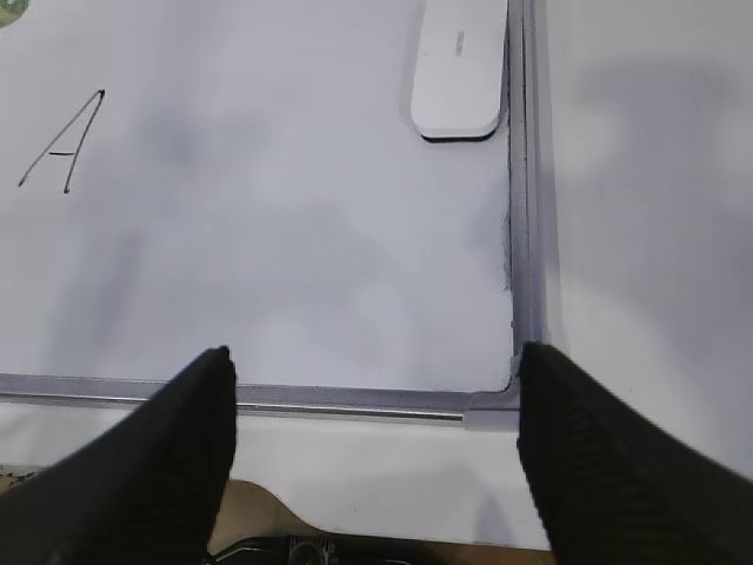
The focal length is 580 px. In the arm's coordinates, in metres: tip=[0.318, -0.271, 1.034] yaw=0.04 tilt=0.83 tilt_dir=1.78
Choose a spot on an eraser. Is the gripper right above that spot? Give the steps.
Eraser: at (460, 67)
Going straight down, the gripper lands at: (440, 454)
Gap right in the picture ≈ 0.030 m
Gap up in the picture ≈ 0.252 m
Picture right, in the arm's axes = (cos(yaw), sin(yaw)) = (cos(0.04), sin(0.04)) = (0.999, 0.040)
Picture up, in the arm's axes = (-sin(yaw), cos(yaw)) = (-0.040, 0.999)
Move = gap right · picture right + gap up · picture up = 0.030 · (0.999, 0.040) + 0.252 · (-0.040, 0.999) = (0.020, 0.253) m
Target = tip + move = (0.318, -0.271) + (0.020, 0.253) = (0.338, -0.018) m
Length of the move = √(0.020² + 0.253²) = 0.254 m
Lined up (within 0.02 m)? 0.254 ≥ 0.02, so no
